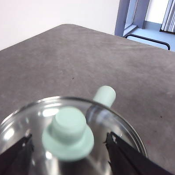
- TCP lateral offset to the knob at (68, 128): Left: 2 mm
- the knob at (68, 128) along-axis distance ahead of gripper: 33 mm
